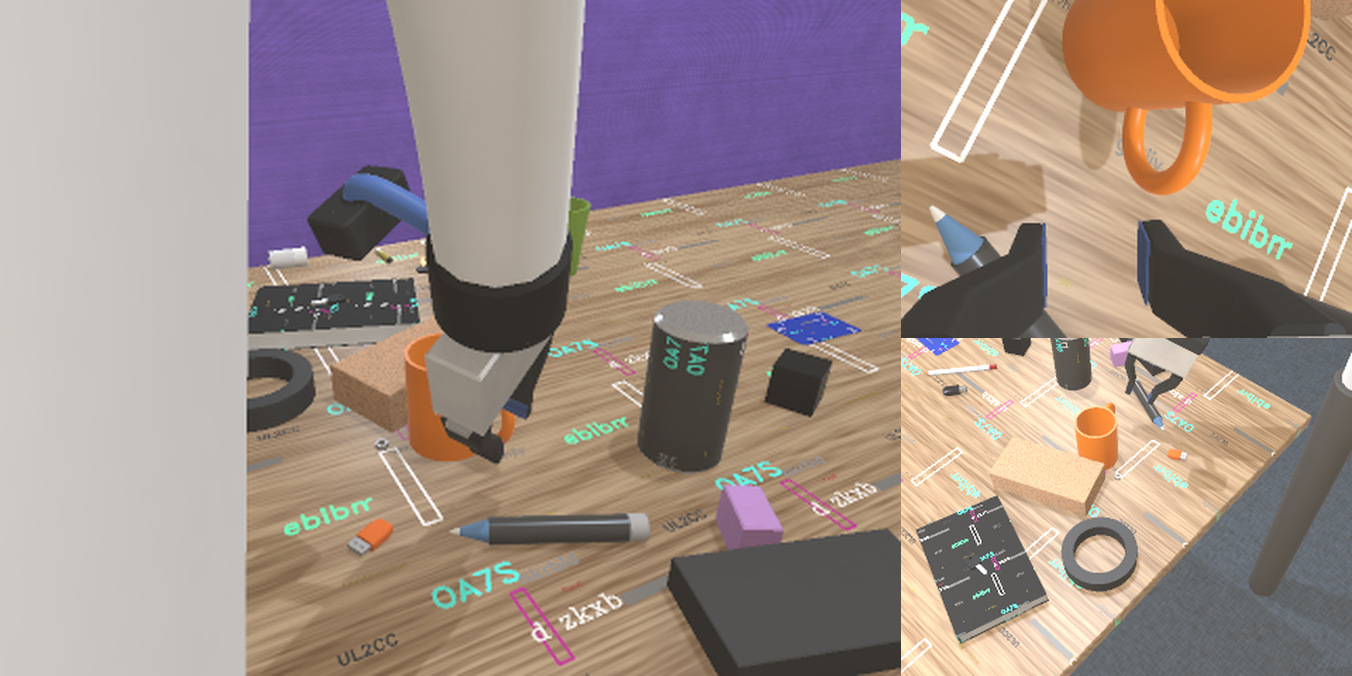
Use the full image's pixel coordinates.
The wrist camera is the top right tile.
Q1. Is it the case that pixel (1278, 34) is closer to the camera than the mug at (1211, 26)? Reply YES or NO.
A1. YES

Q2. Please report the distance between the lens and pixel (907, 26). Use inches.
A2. Pixel (907, 26) sits about 7.8 in away.

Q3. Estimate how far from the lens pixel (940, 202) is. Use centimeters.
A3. It's about 21.0 cm away.

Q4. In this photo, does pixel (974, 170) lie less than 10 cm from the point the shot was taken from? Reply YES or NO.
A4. NO

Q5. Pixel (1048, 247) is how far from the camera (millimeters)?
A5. Pixel (1048, 247) sits about 236 mm away.

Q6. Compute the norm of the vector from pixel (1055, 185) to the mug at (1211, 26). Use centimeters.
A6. 10.5 cm

